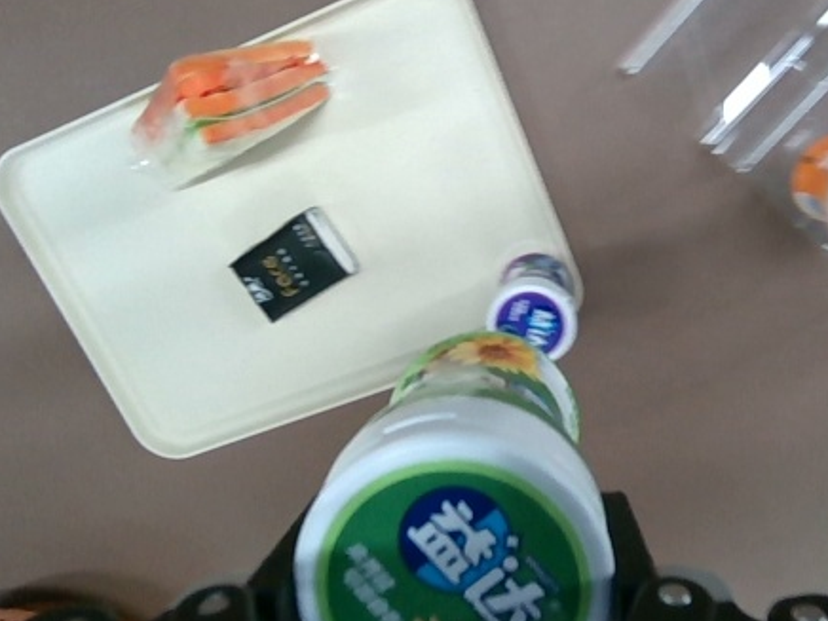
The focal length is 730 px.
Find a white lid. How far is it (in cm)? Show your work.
Pixel: (432, 449)
Edge pixels: (295, 560), (612, 560)
Apparent size = 612 - 295 = 317 px
Physical size ~ 5.2 cm
Distance from the camera = focal length * physical size / apparent size = 730 * 5.2 / 317 = 12.0 cm
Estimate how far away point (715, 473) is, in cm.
57.5
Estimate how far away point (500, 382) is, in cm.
15.3
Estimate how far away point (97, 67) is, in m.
0.514
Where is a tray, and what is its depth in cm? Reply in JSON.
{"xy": [416, 162], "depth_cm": 51.9}
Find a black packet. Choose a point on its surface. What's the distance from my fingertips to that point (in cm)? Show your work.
Where the fingertips would meet: at (473, 520), depth ~ 15.5 cm
Black packet: at (302, 259), depth ~ 51.3 cm
Forward = object depth - fingertip depth = 51.3 - 15.5 = 35.8 cm
Right of the fingertips ~ -14.2 cm
Down from the fingertips ~ -6.0 cm
Distance = sqrt(forward**2 + right**2 + down**2) = sqrt(35.8**2 + (-14.2)**2 + (-6.0)**2) = 39.0 cm
